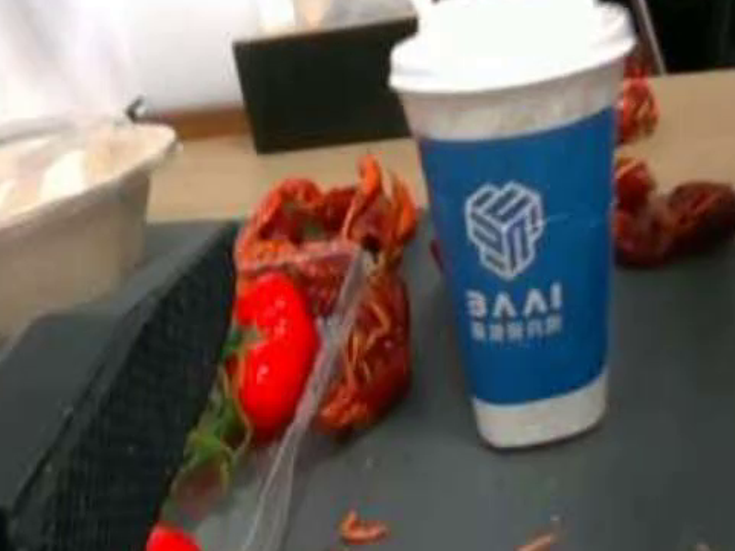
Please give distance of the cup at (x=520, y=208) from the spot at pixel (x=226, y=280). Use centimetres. ~15.3 centimetres
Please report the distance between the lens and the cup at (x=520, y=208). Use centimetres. ~25.2 centimetres
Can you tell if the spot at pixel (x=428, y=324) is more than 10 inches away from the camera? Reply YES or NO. YES
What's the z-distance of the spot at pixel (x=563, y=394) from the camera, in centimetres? ~27.9 centimetres
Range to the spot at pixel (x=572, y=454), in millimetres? ~282 millimetres
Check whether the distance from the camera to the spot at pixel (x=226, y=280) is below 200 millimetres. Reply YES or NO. YES
